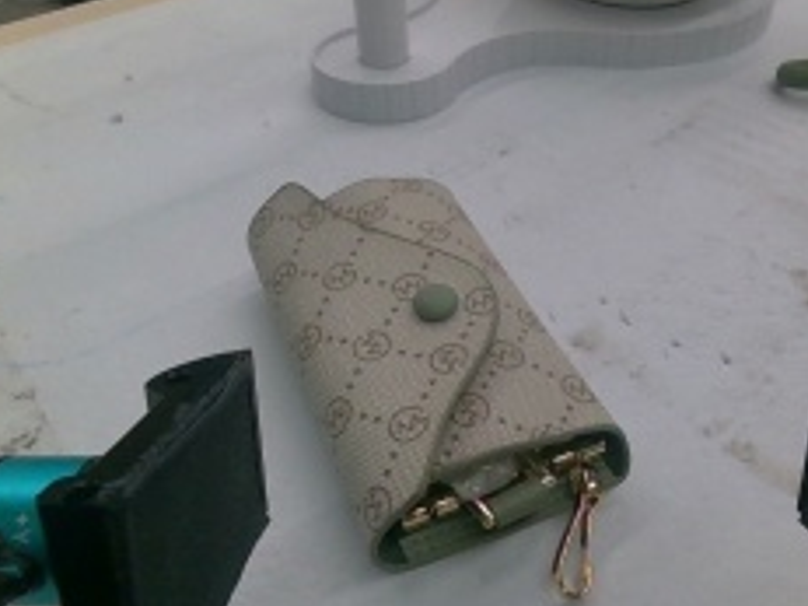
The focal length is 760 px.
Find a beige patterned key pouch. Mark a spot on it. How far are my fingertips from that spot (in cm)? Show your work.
Where the fingertips would meet: pixel (530, 439), depth ≈ 11.4 cm
Beige patterned key pouch: pixel (477, 439), depth ≈ 15.8 cm
Forward = object depth - fingertip depth = 15.8 - 11.4 = 4.4 cm
Right of the fingertips ≈ -0.7 cm
Down from the fingertips ≈ 0.3 cm
Straight-line distance = √(forward² + right² + down²) = √(4.4² + (-0.7)² + 0.3²) = 4.5 cm
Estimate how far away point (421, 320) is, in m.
0.174
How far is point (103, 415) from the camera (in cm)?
19.3
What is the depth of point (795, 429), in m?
0.194
